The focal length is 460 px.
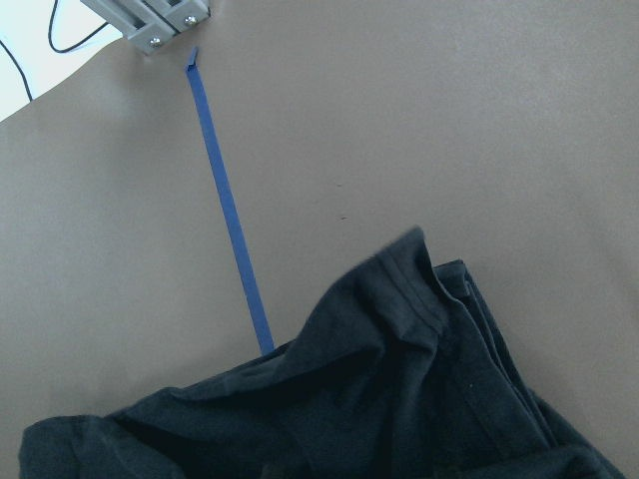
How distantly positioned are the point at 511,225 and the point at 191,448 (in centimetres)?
21.9

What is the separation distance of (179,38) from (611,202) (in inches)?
12.40

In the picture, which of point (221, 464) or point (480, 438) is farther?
point (221, 464)

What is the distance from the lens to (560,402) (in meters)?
0.23

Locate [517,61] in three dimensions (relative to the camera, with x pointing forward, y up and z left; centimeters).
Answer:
(26.4, 10.1, -11.3)

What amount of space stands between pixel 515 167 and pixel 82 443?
0.29 meters

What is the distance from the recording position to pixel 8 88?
1.956 ft

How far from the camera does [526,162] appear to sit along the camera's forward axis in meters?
0.25

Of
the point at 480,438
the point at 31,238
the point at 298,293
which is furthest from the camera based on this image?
the point at 31,238

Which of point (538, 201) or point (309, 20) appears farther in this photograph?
point (309, 20)

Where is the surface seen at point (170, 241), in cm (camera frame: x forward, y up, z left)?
(33.1, -0.3, 10.8)

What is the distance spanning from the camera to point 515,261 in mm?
245

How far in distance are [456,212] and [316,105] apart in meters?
0.12

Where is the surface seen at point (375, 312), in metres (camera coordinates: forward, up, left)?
(0.244, -0.040, -0.029)

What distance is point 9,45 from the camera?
611mm

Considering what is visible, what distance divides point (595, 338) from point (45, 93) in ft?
1.48

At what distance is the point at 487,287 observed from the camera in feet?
0.81

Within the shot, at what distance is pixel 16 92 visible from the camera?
589 mm

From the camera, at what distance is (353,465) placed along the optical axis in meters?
0.24

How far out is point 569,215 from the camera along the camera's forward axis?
0.789 ft

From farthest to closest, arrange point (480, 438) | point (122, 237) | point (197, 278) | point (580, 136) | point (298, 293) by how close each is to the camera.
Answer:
point (122, 237) > point (197, 278) > point (298, 293) > point (580, 136) > point (480, 438)

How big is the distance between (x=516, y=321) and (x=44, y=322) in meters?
0.34

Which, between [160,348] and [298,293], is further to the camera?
[160,348]
